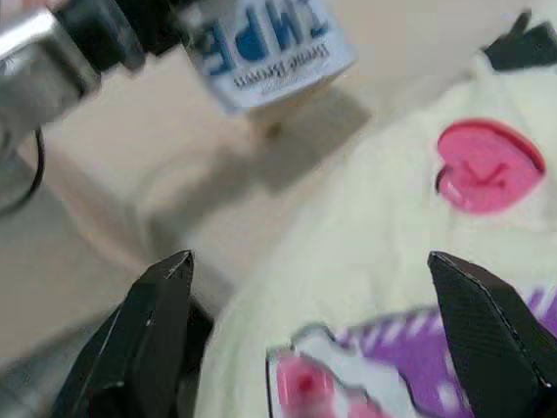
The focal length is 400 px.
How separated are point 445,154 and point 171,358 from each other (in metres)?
0.229

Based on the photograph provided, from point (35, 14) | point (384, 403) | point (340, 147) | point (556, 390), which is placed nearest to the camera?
point (556, 390)

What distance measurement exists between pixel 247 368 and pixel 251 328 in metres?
0.024

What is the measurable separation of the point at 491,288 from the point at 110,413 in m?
0.079

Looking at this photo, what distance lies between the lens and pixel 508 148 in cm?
25.1

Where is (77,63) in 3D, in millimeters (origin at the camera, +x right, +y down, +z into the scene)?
(-123, -90, 245)

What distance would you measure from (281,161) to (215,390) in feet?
0.882

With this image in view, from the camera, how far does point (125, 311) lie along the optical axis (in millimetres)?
80

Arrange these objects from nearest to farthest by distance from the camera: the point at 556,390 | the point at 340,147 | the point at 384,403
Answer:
1. the point at 556,390
2. the point at 384,403
3. the point at 340,147

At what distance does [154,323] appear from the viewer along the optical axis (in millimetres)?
78

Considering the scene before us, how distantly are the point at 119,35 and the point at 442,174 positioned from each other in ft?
0.719

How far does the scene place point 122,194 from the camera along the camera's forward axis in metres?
0.475

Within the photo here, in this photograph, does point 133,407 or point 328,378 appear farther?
point 328,378

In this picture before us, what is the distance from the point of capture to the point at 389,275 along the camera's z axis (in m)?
0.205

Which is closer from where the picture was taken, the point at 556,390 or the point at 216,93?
the point at 556,390

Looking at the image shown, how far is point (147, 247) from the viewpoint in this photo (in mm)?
391

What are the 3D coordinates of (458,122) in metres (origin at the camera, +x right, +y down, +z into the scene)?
(0.126, -0.060, 0.277)

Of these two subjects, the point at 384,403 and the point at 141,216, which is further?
the point at 141,216

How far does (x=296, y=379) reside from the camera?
0.610ft

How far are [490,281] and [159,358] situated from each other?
0.073 metres

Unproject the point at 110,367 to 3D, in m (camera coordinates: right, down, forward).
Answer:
(-0.029, 0.027, 0.069)

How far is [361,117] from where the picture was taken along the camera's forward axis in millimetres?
447

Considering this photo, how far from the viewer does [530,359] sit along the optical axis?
69 millimetres
